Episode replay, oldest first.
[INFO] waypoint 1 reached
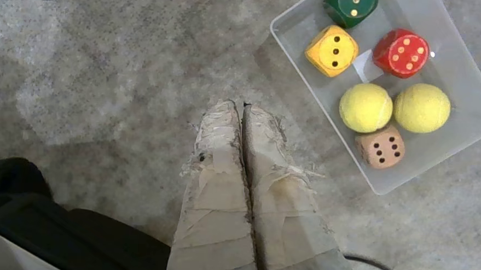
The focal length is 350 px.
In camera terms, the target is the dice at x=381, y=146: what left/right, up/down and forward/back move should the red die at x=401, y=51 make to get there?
left: 1.2 cm, down: 11.8 cm, forward: 2.7 cm
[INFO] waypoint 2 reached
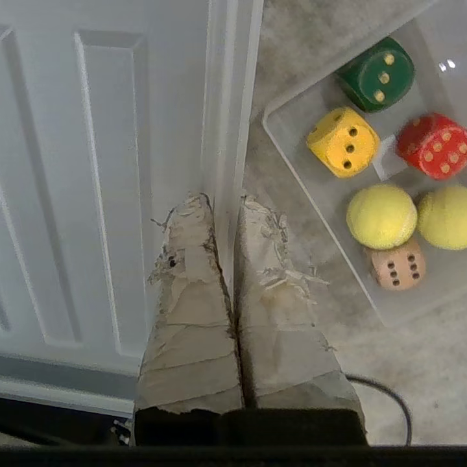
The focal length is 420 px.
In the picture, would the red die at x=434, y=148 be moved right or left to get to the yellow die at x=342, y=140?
left
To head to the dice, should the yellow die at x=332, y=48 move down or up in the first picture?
down
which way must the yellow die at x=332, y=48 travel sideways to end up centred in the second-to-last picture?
left
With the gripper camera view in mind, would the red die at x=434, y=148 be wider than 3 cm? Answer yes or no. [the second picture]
yes
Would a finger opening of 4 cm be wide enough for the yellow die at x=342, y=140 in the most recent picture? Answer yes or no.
no
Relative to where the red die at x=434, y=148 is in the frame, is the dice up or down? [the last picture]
up
